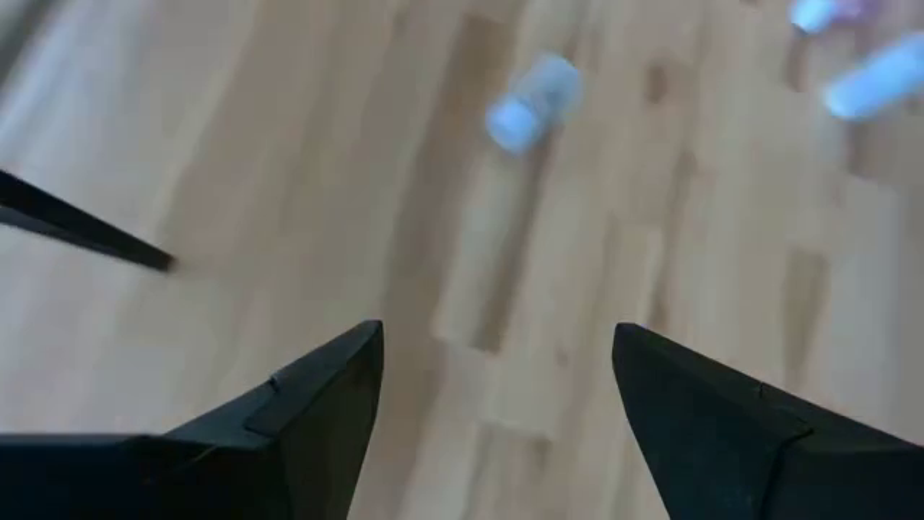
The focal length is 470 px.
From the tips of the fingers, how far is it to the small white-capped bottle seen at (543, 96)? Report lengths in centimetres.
approximately 23.2 centimeters

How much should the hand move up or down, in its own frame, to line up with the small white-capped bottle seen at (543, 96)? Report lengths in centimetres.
5.4 centimeters up

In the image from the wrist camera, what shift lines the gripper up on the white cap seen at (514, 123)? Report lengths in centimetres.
2.0 centimeters right, 3.8 centimeters up

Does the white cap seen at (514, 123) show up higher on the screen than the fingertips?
yes

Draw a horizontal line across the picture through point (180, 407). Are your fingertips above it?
yes

